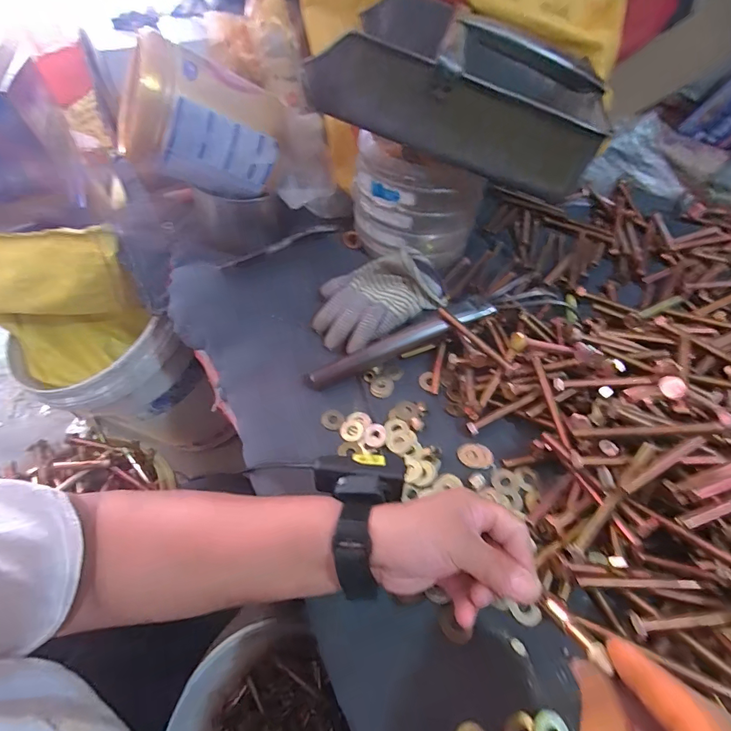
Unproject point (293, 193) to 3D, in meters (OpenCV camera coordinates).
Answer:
(-0.093, -0.221, 0.522)

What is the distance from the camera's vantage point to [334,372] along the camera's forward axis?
1.485 ft

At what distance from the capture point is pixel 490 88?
0.365 m

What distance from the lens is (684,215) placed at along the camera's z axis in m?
0.585

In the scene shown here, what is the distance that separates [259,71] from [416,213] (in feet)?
1.165

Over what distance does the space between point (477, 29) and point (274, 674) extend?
84.4 centimetres

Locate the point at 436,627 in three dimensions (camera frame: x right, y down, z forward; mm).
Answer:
(55, 201, 311)

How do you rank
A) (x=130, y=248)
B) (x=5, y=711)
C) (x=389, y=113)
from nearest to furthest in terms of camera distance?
(x=5, y=711) → (x=389, y=113) → (x=130, y=248)

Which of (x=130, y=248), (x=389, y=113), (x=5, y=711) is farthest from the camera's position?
(x=130, y=248)

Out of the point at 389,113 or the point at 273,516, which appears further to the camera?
the point at 389,113

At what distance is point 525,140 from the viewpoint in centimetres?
39.9

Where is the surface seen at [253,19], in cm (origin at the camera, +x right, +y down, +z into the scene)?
(-15.7, -48.6, 56.9)

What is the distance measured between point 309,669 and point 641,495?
0.508 m

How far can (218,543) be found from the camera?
290 millimetres

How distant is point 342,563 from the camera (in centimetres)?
26.9

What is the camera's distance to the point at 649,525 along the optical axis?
0.301 metres

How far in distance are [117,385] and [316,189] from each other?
421 millimetres

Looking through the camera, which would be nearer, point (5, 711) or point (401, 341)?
point (5, 711)

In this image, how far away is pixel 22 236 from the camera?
572mm

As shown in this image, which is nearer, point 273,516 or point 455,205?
point 273,516

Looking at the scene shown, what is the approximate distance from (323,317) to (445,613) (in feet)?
1.044

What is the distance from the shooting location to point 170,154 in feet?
1.468

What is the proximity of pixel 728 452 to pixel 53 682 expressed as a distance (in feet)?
1.637
